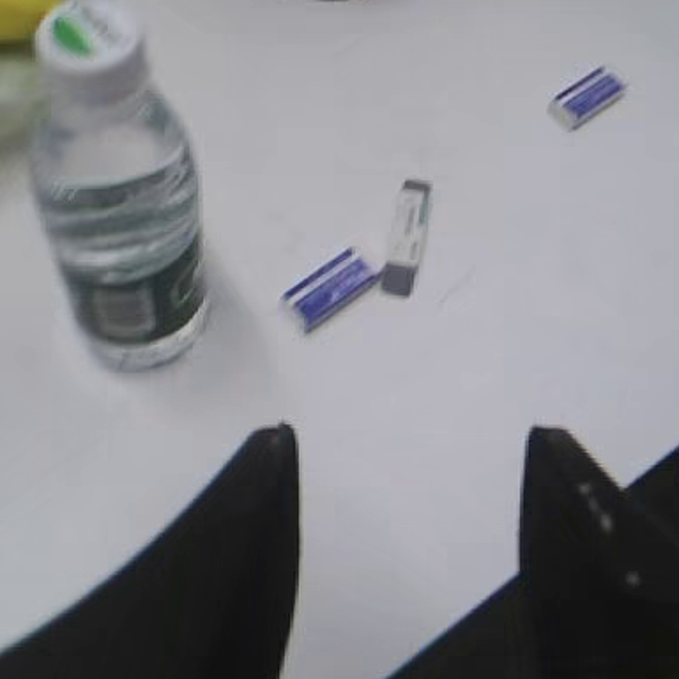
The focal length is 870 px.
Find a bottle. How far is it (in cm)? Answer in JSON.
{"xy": [110, 160], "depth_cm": 29.0}
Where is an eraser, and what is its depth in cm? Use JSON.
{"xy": [600, 89], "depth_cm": 51.0}
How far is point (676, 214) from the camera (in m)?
0.476
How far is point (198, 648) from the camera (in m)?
0.069
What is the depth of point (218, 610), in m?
0.075
